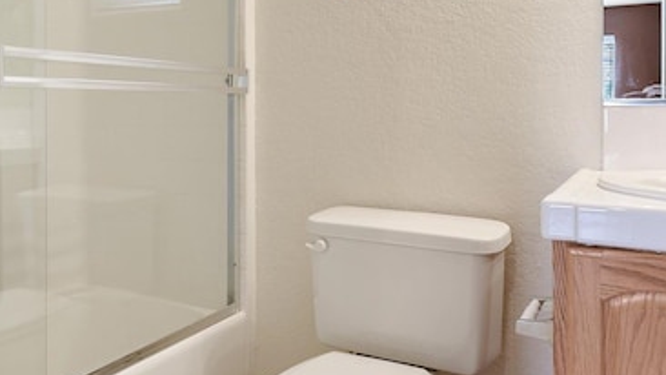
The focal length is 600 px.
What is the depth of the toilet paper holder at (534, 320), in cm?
125.1
